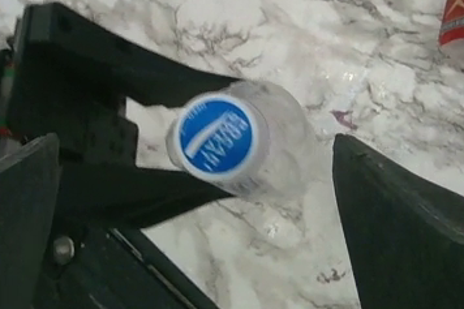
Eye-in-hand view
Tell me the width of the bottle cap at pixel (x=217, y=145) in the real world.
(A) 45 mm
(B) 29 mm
(B) 29 mm
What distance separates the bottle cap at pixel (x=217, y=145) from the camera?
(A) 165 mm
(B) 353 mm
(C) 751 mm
(A) 165 mm
